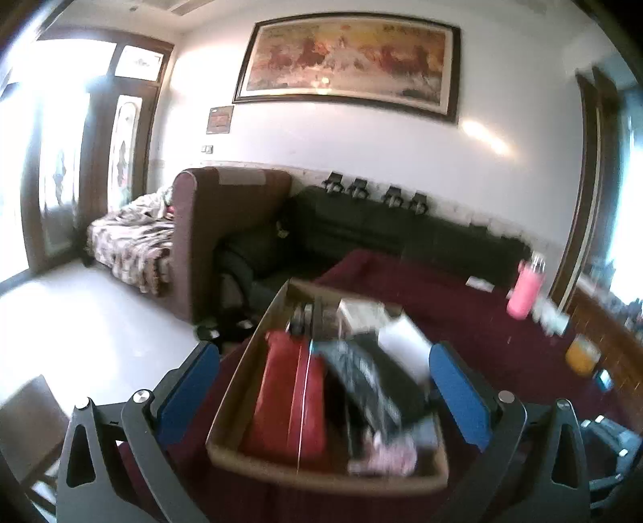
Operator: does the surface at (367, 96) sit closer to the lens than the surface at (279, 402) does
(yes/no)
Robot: No
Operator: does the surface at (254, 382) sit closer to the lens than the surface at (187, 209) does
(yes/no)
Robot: Yes
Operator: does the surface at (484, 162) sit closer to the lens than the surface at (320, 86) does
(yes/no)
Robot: Yes
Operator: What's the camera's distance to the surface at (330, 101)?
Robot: Around 1.76 metres
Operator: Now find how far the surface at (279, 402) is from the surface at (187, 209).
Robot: Around 1.24 metres
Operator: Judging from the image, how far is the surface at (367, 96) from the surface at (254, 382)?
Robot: Around 2.15 metres
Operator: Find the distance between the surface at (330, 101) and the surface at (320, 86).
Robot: Around 0.20 metres
